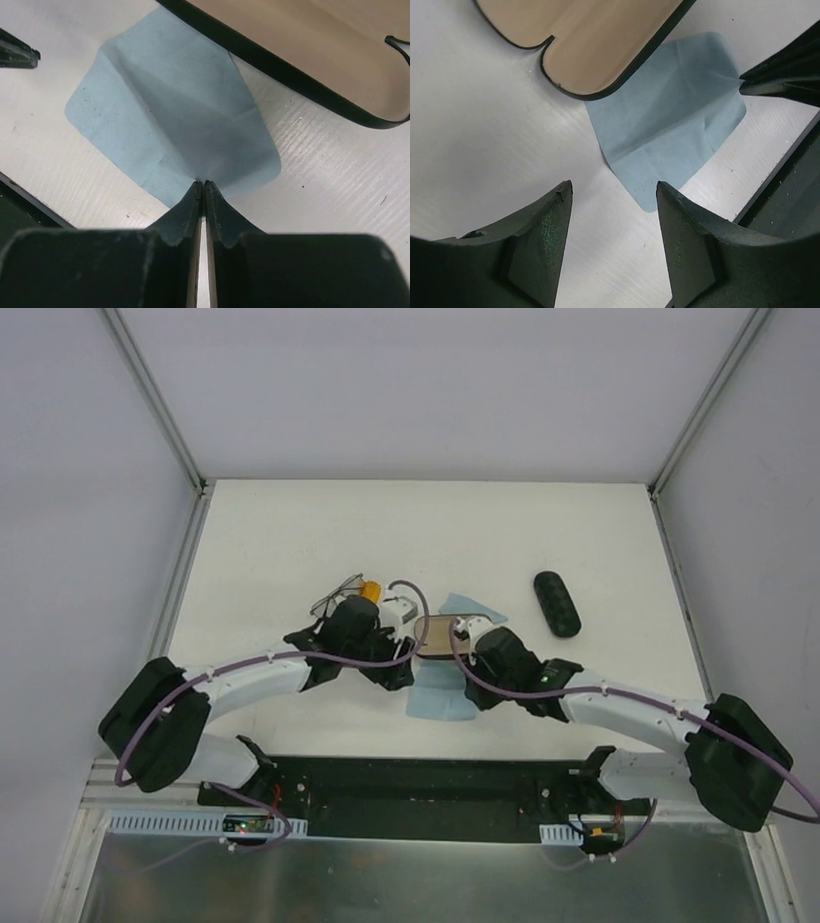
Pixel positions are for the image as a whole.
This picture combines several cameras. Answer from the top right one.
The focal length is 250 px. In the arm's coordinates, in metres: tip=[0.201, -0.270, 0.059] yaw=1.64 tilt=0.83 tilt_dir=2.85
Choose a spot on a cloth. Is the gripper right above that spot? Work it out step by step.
Cloth: pixel (672, 122)
Spot straight below the gripper: (593, 173)
Offset right in the picture ≈ 0.069 m
Offset up in the picture ≈ 0.038 m
Picture right, in the arm's axes = (cos(yaw), sin(yaw)) = (cos(1.64), sin(1.64)) = (-0.069, 0.998)
Picture up, in the arm's axes = (-sin(yaw), cos(yaw)) = (-0.998, -0.069)
Move = offset right × picture right + offset up × picture up = 0.069 × (-0.069, 0.998) + 0.038 × (-0.998, -0.069) = (-0.043, 0.066) m
Goal = tip + move = (0.201, -0.270) + (-0.043, 0.066) = (0.158, -0.204) m
Length of the move = √((-0.043)² + 0.066²) = 0.079 m
Lined up (within 0.02 m)? 0.079 ≥ 0.02, so no
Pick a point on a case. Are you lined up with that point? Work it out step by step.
Case: pixel (583, 38)
Spot straight below the gripper: (593, 173)
Offset right in the picture ≈ -0.007 m
Offset up in the picture ≈ 0.095 m
Picture right, in the arm's axes = (cos(yaw), sin(yaw)) = (cos(1.64), sin(1.64)) = (-0.069, 0.998)
Picture up, in the arm's axes = (-sin(yaw), cos(yaw)) = (-0.998, -0.069)
Move = offset right × picture right + offset up × picture up = -0.007 × (-0.069, 0.998) + 0.095 × (-0.998, -0.069) = (-0.094, -0.014) m
Goal = tip + move = (0.201, -0.270) + (-0.094, -0.014) = (0.107, -0.284) m
Length of the move = √((-0.094)² + (-0.014)²) = 0.095 m
Lined up (within 0.02 m)? 0.095 ≥ 0.02, so no
